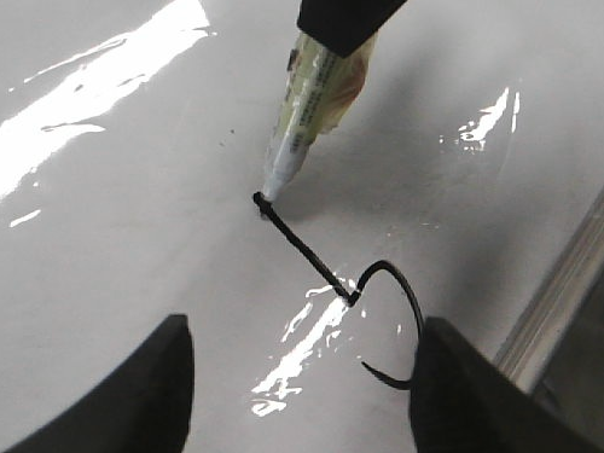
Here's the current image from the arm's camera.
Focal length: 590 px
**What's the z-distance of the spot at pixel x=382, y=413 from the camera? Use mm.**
Roughly 241 mm.

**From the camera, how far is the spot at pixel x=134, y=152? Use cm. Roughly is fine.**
Its depth is about 25 cm.

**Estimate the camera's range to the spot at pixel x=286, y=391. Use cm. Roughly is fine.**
Around 23 cm.

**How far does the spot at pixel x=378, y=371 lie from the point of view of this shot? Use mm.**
Looks like 245 mm.

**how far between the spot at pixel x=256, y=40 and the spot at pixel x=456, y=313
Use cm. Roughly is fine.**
Just about 15 cm.

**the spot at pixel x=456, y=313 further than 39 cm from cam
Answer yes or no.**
No.

